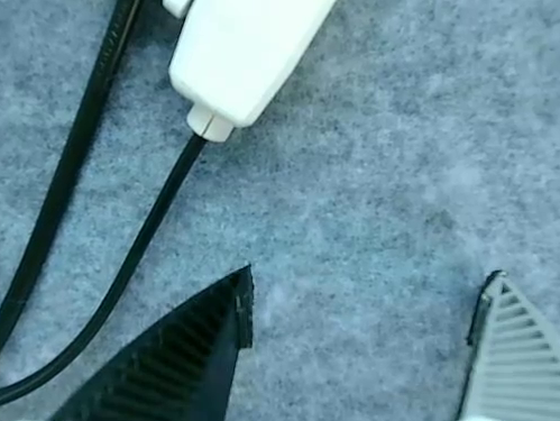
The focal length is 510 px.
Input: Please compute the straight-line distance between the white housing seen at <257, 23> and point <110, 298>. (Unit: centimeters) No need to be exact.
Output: 8 centimeters
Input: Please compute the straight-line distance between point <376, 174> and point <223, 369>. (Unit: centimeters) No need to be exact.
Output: 6 centimeters
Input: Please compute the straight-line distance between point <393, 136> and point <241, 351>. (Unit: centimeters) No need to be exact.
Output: 6 centimeters
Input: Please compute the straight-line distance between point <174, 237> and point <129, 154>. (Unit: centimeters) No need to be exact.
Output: 2 centimeters
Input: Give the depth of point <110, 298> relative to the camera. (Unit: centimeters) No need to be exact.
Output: 13 centimeters
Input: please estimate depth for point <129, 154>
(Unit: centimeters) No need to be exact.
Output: 12 centimeters
